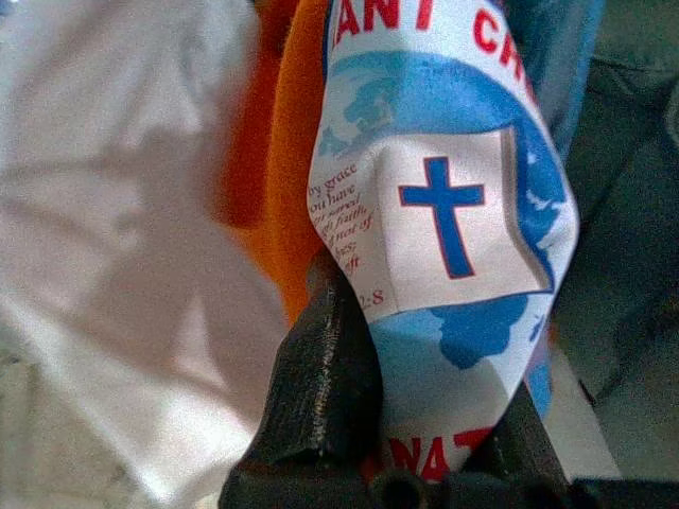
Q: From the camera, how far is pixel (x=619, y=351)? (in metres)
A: Pixel (x=619, y=351) sits about 0.572 metres away.
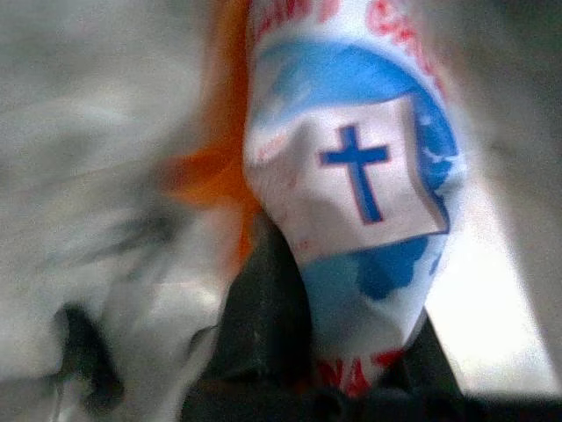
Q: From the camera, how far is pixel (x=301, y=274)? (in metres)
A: Pixel (x=301, y=274) sits about 0.069 metres away.
